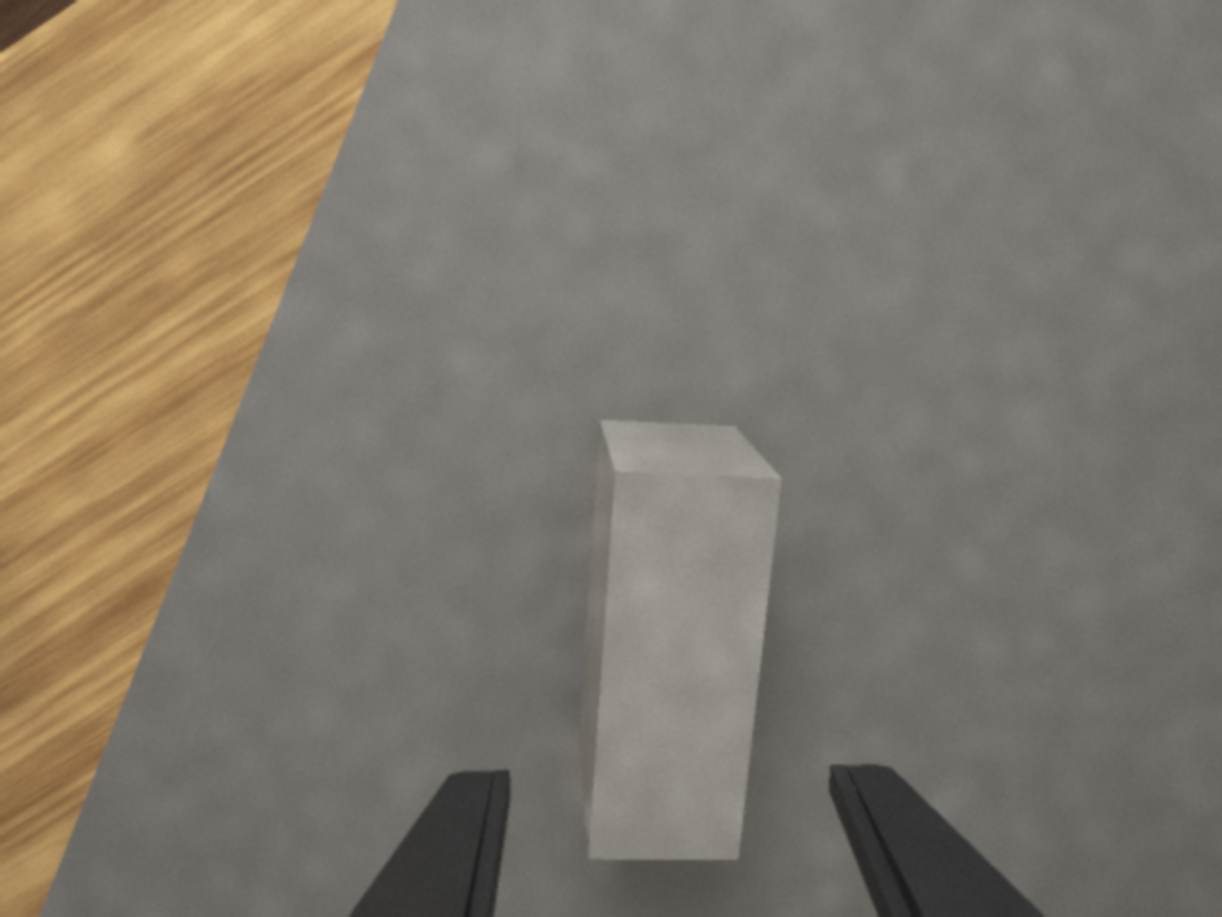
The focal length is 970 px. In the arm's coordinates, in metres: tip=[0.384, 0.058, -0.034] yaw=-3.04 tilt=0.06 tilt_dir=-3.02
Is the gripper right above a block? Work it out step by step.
Block: pixel (673, 639)
Spot straight below the gripper: (636, 639)
Offset right in the image ≈ 0.007 m
Offset up in the image ≈ 0.000 m
Image right, in the arm's axes = (cos(yaw), sin(yaw)) = (cos(-3.04), sin(-3.04)) = (-0.995, -0.101)
Image up, in the arm's axes = (-sin(yaw), cos(yaw)) = (0.101, -0.995)
Move = offset right × image right + offset up × image up = 0.007 × (-0.995, -0.101) + 0.000 × (0.101, -0.995) = (-0.007, -0.001) m
Goal = tip + move = (0.384, 0.058) + (-0.007, -0.001) = (0.377, 0.057) m
Distance to move = √((-0.007)² + (-0.001)²) = 0.007 m
Lined up (within 0.02 m)? 0.007 < 0.02, so yes
